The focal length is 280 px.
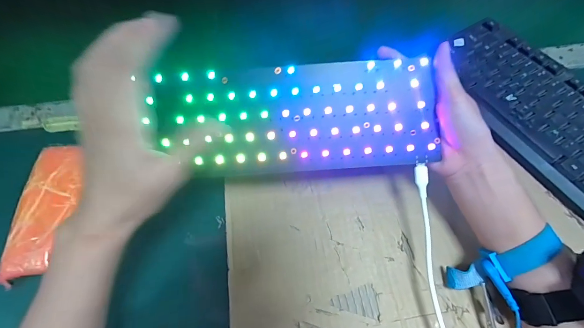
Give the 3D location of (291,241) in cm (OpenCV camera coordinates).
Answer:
(-0.1, 7.7, 28.1)

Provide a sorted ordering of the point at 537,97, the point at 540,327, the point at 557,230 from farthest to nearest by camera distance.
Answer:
the point at 537,97 > the point at 557,230 > the point at 540,327

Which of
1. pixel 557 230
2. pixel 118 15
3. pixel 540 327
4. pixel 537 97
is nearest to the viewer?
pixel 540 327

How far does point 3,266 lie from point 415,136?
39.5 centimetres

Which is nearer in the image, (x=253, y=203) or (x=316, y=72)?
(x=316, y=72)

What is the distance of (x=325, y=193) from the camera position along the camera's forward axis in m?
0.302

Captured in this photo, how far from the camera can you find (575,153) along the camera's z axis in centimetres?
29.3

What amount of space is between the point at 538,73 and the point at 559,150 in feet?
0.350

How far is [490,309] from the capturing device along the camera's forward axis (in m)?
0.236

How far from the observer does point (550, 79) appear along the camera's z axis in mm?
337

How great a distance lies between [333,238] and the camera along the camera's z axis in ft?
0.920

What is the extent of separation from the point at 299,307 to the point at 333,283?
0.038m

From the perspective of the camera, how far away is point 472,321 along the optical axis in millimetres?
245

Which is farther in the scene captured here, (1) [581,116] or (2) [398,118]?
(1) [581,116]

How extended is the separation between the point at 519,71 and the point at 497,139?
0.099m

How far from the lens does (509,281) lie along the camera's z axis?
0.743 feet

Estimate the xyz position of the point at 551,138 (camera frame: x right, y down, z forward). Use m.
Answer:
(0.281, -0.027, 0.303)

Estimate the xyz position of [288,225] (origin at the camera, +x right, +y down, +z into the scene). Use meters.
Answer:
(-0.004, 0.063, 0.287)

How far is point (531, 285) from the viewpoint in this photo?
216mm

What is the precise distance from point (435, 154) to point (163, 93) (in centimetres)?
25.0

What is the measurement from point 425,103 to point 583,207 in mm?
191

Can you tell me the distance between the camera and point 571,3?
0.832 m

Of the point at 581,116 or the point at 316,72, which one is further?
the point at 581,116
